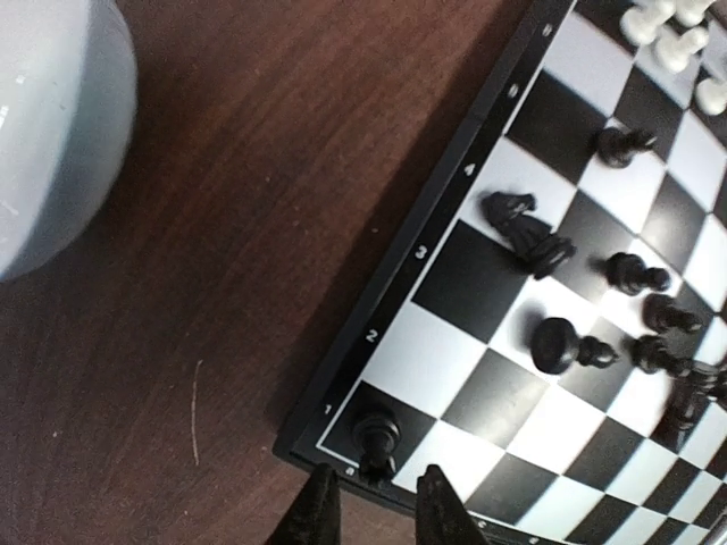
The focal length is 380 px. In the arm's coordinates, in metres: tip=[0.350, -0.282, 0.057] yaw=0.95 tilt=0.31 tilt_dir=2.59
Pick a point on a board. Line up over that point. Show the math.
Board: pixel (561, 459)
Spot straight below the gripper: (379, 453)
Gap right in the picture ≈ 0.074 m
Gap up in the picture ≈ -0.022 m
Picture right, in the arm's axes = (cos(yaw), sin(yaw)) = (cos(0.95), sin(0.95)) = (0.582, 0.813)
Picture up, in the arm's axes = (-sin(yaw), cos(yaw)) = (-0.813, 0.582)
Move = gap right × picture right + gap up × picture up = 0.074 × (0.582, 0.813) + (-0.022) × (-0.813, 0.582) = (0.061, 0.047) m
Target = tip + move = (0.350, -0.282) + (0.061, 0.047) = (0.411, -0.235) m
Distance to move = √(0.061² + 0.047²) = 0.077 m
Lined up before the move (within 0.02 m)? 0.077 ≥ 0.02, so no
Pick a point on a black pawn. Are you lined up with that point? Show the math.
Black pawn: pixel (557, 346)
Spot straight below the gripper: (379, 453)
Gap right in the picture ≈ 0.055 m
Gap up in the picture ≈ 0.031 m
Picture right, in the arm's axes = (cos(yaw), sin(yaw)) = (cos(0.95), sin(0.95)) = (0.582, 0.813)
Picture up, in the arm's axes = (-sin(yaw), cos(yaw)) = (-0.813, 0.582)
Move = gap right × picture right + gap up × picture up = 0.055 × (0.582, 0.813) + 0.031 × (-0.813, 0.582) = (0.007, 0.063) m
Target = tip + move = (0.350, -0.282) + (0.007, 0.063) = (0.357, -0.219) m
Distance to move = √(0.007² + 0.063²) = 0.063 m
Lined up (within 0.02 m)? 0.063 ≥ 0.02, so no
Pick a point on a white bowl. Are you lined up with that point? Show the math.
White bowl: pixel (69, 68)
Spot straight below the gripper: (379, 453)
Gap right in the picture ≈ -0.079 m
Gap up in the picture ≈ 0.111 m
Picture right, in the arm's axes = (cos(yaw), sin(yaw)) = (cos(0.95), sin(0.95)) = (0.582, 0.813)
Picture up, in the arm's axes = (-sin(yaw), cos(yaw)) = (-0.813, 0.582)
Move = gap right × picture right + gap up × picture up = -0.079 × (0.582, 0.813) + 0.111 × (-0.813, 0.582) = (-0.136, 0.000) m
Target = tip + move = (0.350, -0.282) + (-0.136, 0.000) = (0.214, -0.282) m
Distance to move = √((-0.136)² + 0.000²) = 0.136 m
Lined up (within 0.02 m)? 0.136 ≥ 0.02, so no
